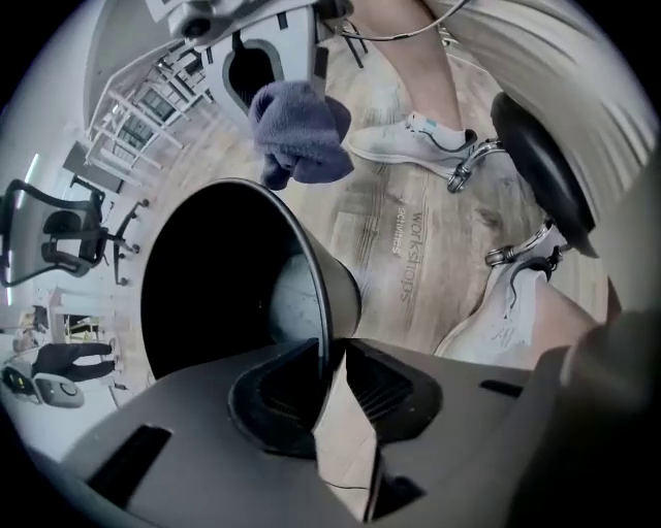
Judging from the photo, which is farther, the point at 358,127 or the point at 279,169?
the point at 358,127

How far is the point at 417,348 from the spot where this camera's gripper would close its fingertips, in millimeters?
252

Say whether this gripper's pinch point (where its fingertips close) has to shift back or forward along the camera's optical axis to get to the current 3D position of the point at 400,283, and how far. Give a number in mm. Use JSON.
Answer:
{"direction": "forward", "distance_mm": 187}

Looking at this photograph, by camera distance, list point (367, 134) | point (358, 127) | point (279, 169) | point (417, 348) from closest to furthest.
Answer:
point (279, 169) < point (417, 348) < point (367, 134) < point (358, 127)

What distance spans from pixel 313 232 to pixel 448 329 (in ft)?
1.176

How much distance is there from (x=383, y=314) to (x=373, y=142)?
39.5cm

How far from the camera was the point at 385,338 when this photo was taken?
0.931 ft

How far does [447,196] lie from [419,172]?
0.089m

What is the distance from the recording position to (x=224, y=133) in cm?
56.9

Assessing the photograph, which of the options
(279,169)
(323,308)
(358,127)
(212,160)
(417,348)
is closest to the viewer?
(323,308)

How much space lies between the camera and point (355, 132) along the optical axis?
0.344 meters

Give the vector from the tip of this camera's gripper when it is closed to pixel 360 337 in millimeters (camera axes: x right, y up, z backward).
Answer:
(49, -96, -184)

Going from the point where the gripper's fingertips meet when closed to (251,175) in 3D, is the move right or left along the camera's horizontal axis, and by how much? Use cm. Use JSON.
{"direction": "left", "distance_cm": 27.6}

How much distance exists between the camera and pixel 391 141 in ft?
0.954

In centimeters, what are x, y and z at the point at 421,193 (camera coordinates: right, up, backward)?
(20.6, 16.3, -31.6)

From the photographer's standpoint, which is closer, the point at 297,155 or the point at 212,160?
the point at 297,155

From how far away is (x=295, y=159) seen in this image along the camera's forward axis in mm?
103

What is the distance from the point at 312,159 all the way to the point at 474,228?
14.86 inches

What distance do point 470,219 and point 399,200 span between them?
0.571 feet

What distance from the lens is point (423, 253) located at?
29.5 cm

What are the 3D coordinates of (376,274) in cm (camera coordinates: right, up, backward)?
(8.9, -2.3, -31.0)

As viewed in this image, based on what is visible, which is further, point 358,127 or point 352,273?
point 358,127

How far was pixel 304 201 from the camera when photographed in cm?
37.7

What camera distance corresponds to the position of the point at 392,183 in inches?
13.19

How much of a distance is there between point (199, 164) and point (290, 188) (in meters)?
0.654

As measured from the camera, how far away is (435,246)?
0.958ft

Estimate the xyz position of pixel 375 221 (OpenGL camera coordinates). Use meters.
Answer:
(0.093, 0.093, -0.329)
